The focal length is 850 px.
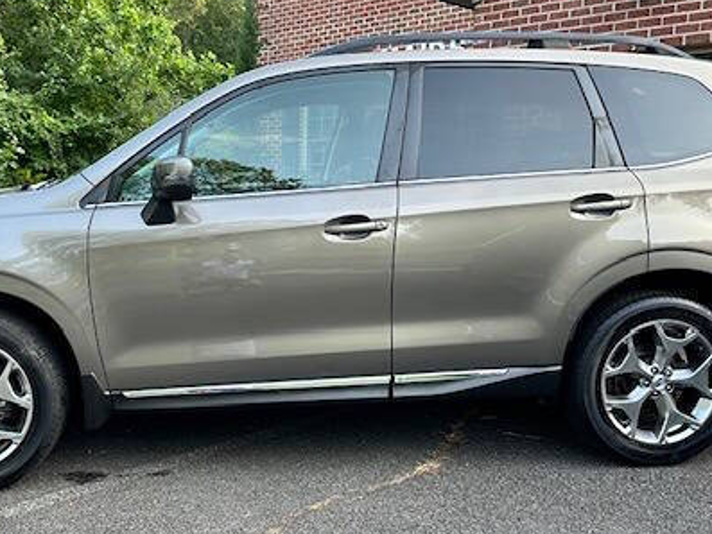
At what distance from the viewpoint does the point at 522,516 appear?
10.6 feet

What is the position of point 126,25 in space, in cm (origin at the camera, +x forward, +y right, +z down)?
(1284, -354, -372)

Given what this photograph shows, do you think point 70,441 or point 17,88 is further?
point 17,88

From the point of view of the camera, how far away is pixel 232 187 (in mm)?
3485

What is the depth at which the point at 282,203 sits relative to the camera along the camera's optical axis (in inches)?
136

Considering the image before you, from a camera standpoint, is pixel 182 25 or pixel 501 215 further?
pixel 182 25

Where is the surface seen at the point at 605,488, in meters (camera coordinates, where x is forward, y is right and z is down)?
(3.52, 1.00, 0.90)

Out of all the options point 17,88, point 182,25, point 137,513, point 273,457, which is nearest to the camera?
point 137,513

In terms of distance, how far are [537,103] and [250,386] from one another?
1.75m

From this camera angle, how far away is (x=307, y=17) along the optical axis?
11.5 meters

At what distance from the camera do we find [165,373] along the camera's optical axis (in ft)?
11.2

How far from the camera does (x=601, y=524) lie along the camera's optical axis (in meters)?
3.19

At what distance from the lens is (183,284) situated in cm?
337

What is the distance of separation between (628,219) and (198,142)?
184 cm

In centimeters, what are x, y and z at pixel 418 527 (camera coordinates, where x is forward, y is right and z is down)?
(312, 22, 95)

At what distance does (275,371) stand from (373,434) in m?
0.86

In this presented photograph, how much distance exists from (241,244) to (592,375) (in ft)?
5.18

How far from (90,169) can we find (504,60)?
1863 mm

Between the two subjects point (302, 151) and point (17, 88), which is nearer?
point (302, 151)

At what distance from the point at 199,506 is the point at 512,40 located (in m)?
2.54

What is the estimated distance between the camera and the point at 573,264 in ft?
11.9

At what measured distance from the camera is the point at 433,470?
12.1 ft

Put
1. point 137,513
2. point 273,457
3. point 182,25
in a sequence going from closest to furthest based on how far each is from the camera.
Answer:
point 137,513 < point 273,457 < point 182,25
